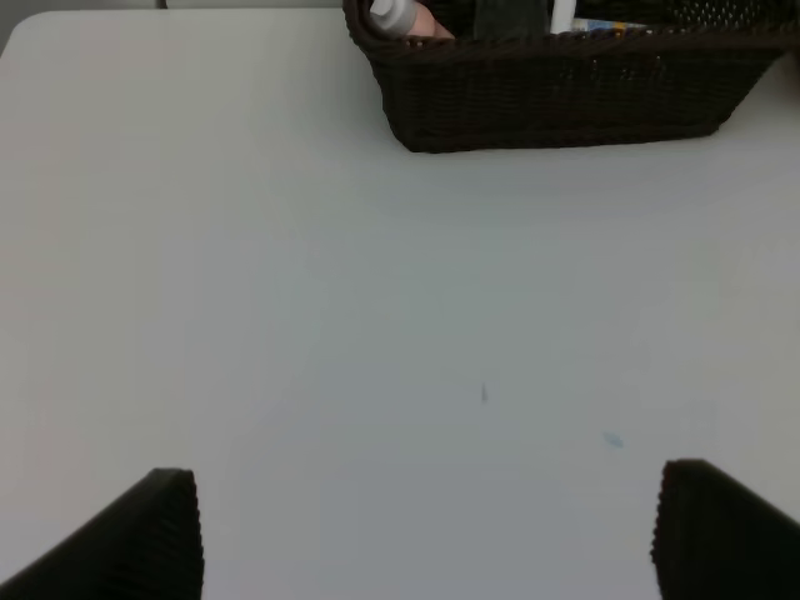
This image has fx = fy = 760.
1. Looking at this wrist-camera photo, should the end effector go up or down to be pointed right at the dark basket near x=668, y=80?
Up
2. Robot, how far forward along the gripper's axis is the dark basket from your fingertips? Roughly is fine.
Roughly 367 mm
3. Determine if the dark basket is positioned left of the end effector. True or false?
False
